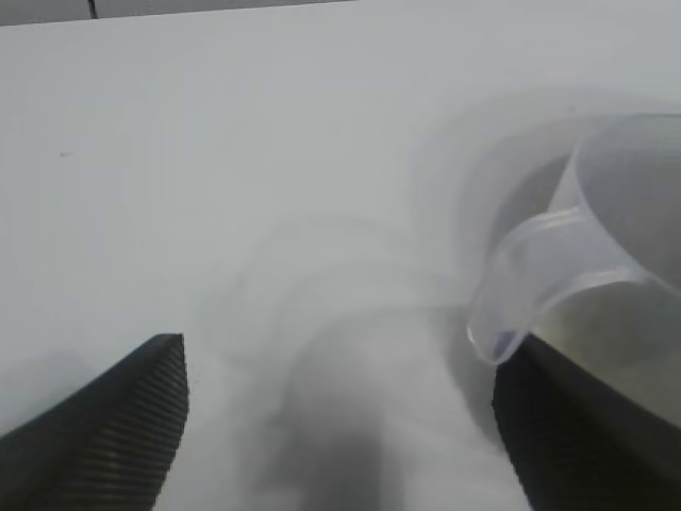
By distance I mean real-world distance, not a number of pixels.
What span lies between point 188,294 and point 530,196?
154 mm

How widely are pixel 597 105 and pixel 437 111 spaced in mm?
94

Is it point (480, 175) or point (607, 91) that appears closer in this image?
point (480, 175)

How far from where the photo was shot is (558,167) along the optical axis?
0.266m

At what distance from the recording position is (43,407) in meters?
0.162

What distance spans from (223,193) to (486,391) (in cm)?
13.1

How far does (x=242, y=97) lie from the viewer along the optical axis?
0.285 m

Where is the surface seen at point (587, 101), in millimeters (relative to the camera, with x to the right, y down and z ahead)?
(136, -79, 312)

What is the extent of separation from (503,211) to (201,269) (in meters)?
0.130

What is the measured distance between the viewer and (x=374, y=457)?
0.525 feet

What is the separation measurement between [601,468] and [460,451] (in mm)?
89

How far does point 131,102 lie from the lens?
272 millimetres

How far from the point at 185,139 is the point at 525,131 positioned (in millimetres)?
170

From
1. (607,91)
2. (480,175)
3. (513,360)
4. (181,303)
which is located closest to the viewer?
(513,360)

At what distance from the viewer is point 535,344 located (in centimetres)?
11.1

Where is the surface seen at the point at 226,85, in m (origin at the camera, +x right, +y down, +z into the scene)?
(-0.064, -0.082, 0.291)

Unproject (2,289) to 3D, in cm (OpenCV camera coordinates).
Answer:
(-11.7, 1.6, 18.9)

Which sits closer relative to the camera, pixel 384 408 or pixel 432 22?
pixel 384 408

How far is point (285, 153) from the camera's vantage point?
255mm

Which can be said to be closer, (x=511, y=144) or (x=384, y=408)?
(x=384, y=408)

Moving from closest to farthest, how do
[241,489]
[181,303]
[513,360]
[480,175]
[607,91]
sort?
[513,360]
[241,489]
[181,303]
[480,175]
[607,91]

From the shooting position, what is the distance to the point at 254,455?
15.7cm

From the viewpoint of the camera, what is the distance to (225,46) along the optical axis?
32.0cm
